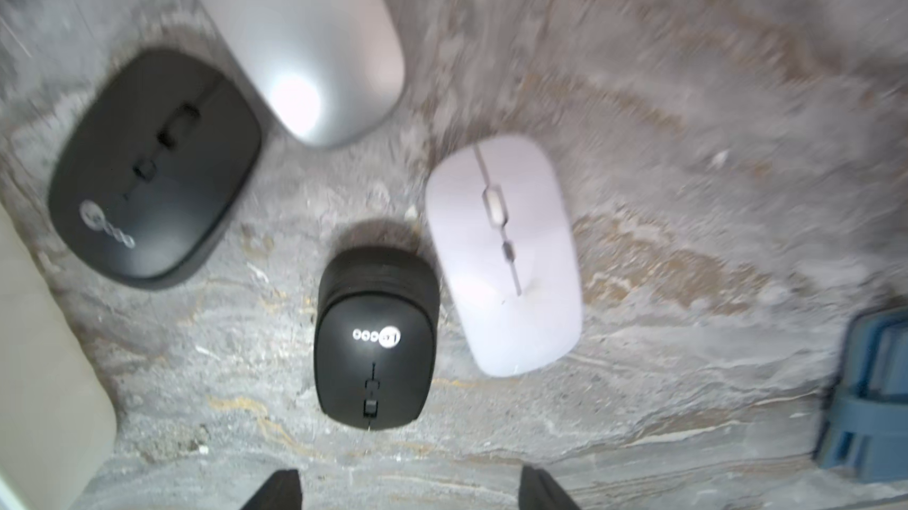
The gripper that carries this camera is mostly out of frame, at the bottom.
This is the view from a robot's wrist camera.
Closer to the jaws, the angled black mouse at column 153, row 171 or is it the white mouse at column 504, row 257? white mouse
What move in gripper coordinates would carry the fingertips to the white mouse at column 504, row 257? right by 3.8 cm, then up by 2.9 cm, then forward by 8.0 cm
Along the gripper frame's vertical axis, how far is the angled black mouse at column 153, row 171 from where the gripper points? up by 6.4 cm
